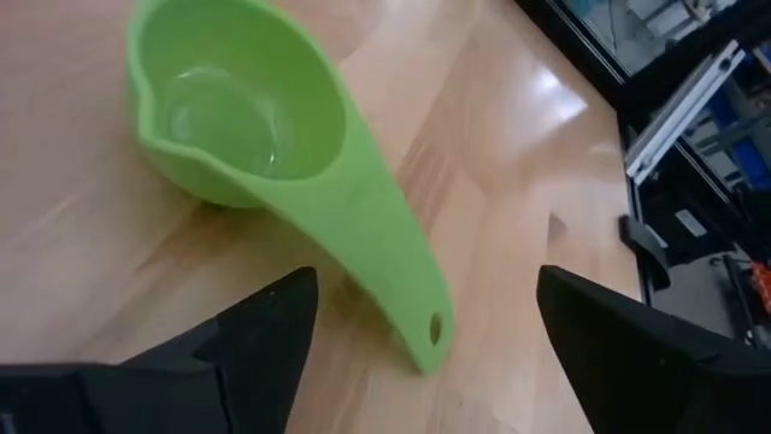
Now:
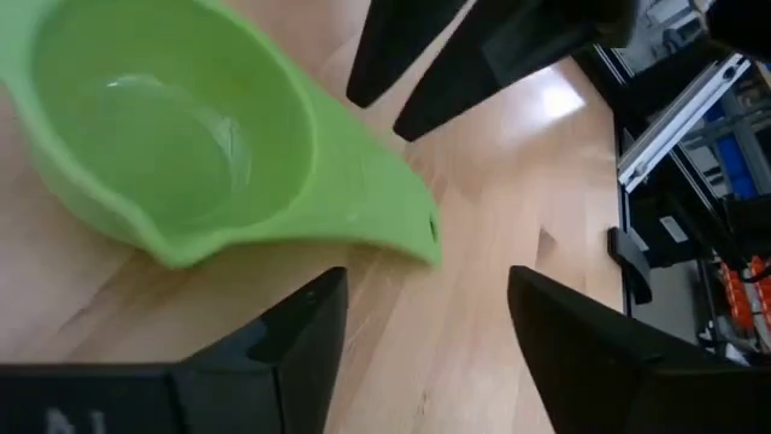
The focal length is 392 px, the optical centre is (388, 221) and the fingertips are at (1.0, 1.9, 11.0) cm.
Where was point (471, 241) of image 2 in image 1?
[483, 223]
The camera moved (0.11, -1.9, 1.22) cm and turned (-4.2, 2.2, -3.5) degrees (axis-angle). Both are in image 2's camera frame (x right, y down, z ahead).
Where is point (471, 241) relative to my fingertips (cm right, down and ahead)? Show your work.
In image 1: (483, 223)
Lens distortion: small
Without the rotation = (483, 223) rotated by (4.2, -2.2, 3.5) degrees = (468, 200)
Parallax in y = 200 - 241 = -41 px
Pixels from centre = 200 - 221 = -21 px
Depth = (focal length * move down - pixels from centre * move ahead) / parallax = (392 * (-1.9) - (-21) * 1.22) / (-41) = (-744.8 - (-25.62)) / (-41) = -719.18 / (-41) = 17.5 cm
Right of the camera = (x - centre x) * depth / focal length = (471 - 388) * 17.5 / 392 = 3.7 cm
Down from the camera = (y - centre y) * depth / focal length = (241 - 221) * 17.5 / 392 = 0.9 cm
Offset = (right, down, depth) - fingertips = (3.7, 0.9, 17.5) - (1.0, 1.9, 11.0) = (2.7, -1.0, 6.5) cm
Between the fingers? no
